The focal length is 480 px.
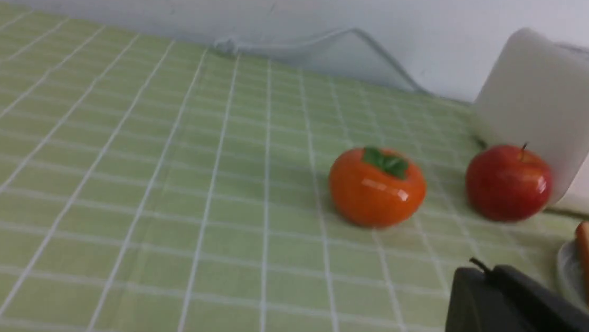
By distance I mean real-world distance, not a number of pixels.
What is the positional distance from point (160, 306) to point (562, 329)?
0.234m

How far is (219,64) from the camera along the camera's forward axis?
673mm

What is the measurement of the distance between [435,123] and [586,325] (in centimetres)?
62.0

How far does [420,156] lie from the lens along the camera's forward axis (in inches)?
22.39

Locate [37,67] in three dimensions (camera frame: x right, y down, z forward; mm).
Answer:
(-274, -105, 516)

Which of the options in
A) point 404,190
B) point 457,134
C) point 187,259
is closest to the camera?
point 187,259

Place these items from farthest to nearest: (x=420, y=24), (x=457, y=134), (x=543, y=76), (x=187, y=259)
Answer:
(x=420, y=24), (x=457, y=134), (x=543, y=76), (x=187, y=259)

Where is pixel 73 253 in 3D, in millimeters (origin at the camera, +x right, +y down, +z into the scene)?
(-137, 54, 297)

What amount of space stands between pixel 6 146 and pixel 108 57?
0.240 m

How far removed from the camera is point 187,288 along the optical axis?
294 mm

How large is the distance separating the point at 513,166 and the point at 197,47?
47.4 cm

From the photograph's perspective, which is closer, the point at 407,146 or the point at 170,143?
the point at 170,143

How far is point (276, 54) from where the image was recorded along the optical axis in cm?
76.3

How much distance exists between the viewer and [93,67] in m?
0.554

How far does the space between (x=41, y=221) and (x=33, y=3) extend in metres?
0.521

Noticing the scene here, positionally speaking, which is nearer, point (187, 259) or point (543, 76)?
point (187, 259)

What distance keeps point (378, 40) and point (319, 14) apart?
10.5 centimetres

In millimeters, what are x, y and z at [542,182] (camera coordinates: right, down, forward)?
(231, 15, 444)

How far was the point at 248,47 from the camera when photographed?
74.8cm

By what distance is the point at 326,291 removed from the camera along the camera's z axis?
0.324 meters

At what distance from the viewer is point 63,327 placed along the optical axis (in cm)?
24.9

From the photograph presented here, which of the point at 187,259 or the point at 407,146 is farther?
the point at 407,146

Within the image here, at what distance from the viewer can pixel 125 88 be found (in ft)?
1.729
